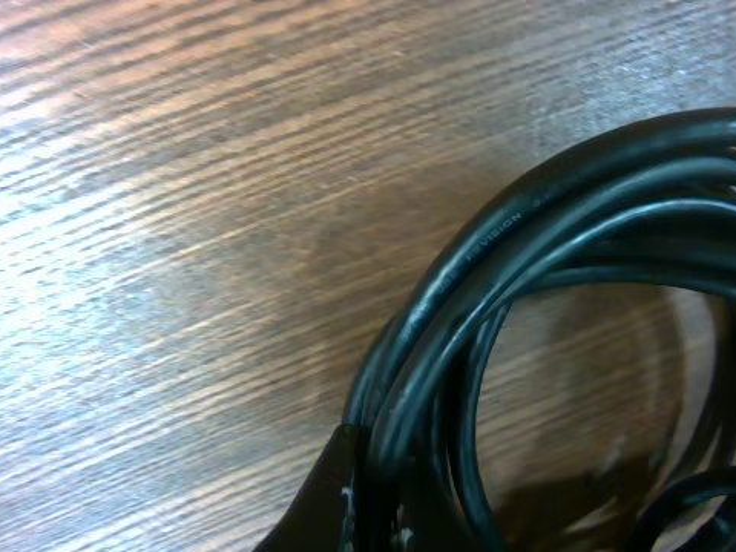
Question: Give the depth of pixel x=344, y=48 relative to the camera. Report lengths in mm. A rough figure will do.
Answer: Roughly 97 mm from the viewpoint.

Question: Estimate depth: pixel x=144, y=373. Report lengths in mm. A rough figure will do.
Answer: 103 mm or so.

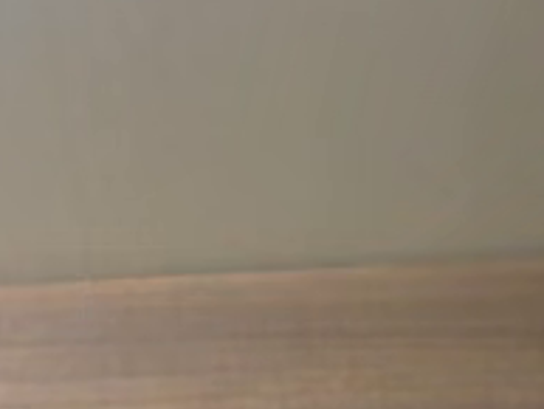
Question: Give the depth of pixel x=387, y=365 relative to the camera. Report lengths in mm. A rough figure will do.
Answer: Roughly 503 mm from the viewpoint.

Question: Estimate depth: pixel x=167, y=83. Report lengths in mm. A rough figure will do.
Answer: 610 mm or so.

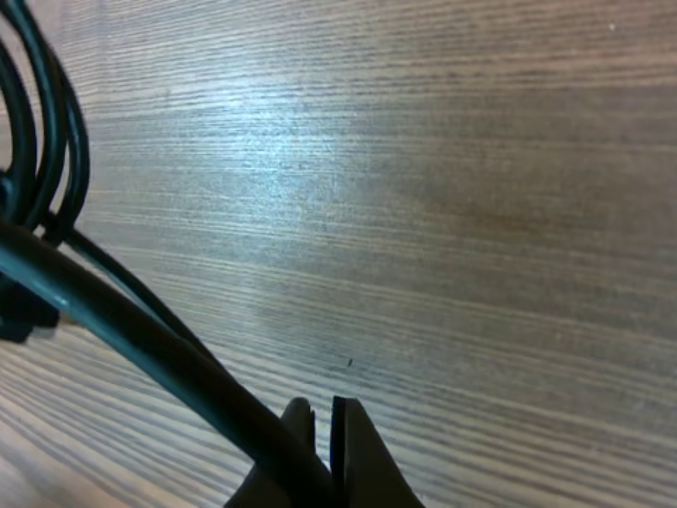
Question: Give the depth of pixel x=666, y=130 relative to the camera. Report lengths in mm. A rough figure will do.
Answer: Roughly 153 mm from the viewpoint.

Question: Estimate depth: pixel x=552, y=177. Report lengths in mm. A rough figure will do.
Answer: 169 mm or so.

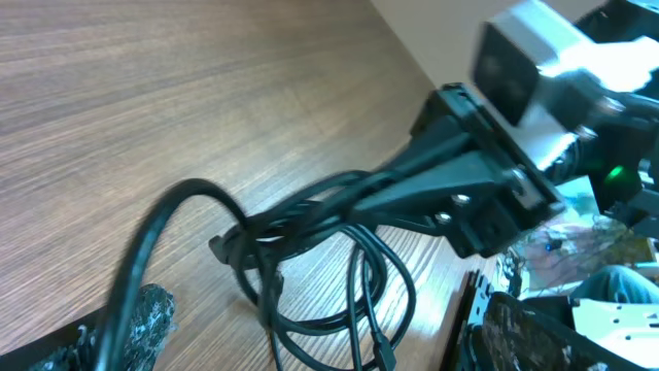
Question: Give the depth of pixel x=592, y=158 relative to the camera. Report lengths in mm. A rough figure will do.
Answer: Roughly 225 mm from the viewpoint.

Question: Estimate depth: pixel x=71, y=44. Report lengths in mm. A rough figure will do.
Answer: 338 mm or so.

